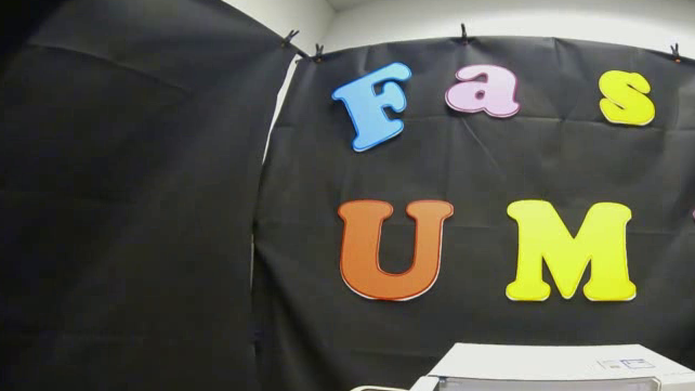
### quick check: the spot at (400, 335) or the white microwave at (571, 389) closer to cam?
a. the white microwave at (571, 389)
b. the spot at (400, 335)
a

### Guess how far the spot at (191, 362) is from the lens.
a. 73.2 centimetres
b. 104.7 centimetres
a

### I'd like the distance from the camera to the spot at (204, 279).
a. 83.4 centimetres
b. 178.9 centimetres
a

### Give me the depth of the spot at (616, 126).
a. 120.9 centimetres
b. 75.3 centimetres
b

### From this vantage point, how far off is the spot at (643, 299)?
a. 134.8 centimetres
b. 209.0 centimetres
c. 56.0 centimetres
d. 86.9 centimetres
c

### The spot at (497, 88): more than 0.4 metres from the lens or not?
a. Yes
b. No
a

